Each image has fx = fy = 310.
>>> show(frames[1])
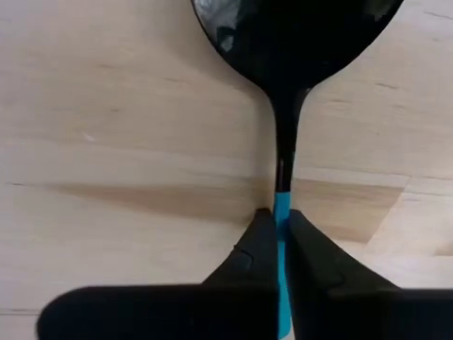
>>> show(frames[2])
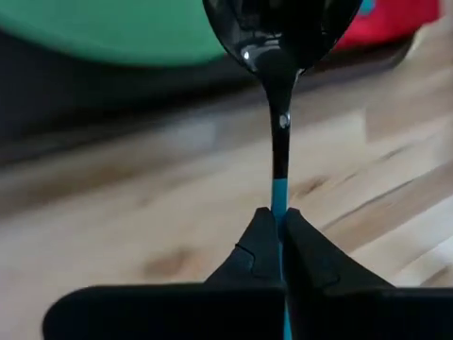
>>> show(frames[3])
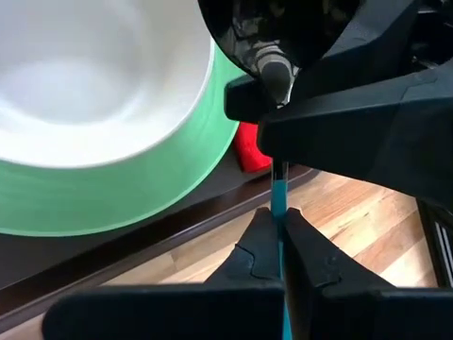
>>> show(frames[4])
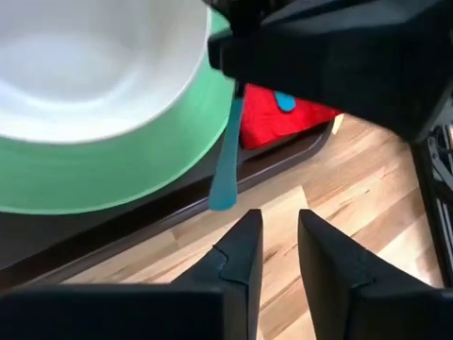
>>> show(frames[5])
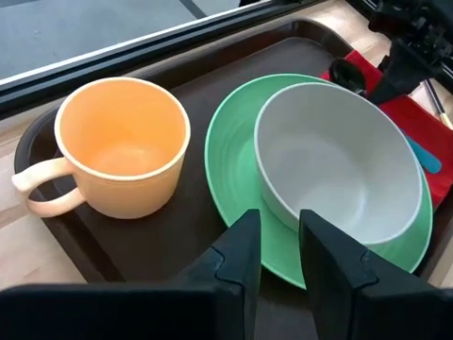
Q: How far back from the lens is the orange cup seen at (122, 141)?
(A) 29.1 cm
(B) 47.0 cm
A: A
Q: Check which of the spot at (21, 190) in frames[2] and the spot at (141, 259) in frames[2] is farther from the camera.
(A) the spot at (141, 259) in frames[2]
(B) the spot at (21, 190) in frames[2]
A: A
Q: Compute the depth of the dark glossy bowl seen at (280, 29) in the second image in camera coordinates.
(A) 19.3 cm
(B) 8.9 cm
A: B
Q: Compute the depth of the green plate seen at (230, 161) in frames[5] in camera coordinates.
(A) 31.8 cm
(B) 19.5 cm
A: A
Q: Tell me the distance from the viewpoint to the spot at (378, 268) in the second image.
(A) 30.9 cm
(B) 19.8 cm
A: A
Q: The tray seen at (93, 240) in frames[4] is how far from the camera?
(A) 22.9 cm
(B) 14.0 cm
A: A
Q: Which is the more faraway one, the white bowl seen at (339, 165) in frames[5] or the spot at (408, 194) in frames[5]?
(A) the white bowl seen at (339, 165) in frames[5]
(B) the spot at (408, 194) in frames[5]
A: A
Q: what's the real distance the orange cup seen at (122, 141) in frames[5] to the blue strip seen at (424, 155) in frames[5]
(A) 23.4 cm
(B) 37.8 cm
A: B
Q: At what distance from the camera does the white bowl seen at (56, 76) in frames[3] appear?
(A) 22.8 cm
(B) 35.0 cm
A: A
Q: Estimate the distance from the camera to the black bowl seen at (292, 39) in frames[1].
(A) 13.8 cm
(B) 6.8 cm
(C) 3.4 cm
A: B
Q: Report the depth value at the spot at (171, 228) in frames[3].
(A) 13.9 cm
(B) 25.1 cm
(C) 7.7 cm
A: B
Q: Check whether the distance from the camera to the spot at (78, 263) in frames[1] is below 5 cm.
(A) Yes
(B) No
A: B
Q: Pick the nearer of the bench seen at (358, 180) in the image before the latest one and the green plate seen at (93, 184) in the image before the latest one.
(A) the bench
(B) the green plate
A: B
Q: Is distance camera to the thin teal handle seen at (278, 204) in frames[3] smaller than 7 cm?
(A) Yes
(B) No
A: B
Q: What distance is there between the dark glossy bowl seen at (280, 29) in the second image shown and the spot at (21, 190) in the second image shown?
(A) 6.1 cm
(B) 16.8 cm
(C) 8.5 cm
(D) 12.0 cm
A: B
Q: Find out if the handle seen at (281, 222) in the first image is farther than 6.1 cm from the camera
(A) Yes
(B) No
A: A
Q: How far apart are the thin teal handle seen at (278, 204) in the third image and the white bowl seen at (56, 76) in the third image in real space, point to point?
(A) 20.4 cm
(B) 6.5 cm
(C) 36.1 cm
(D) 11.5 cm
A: A
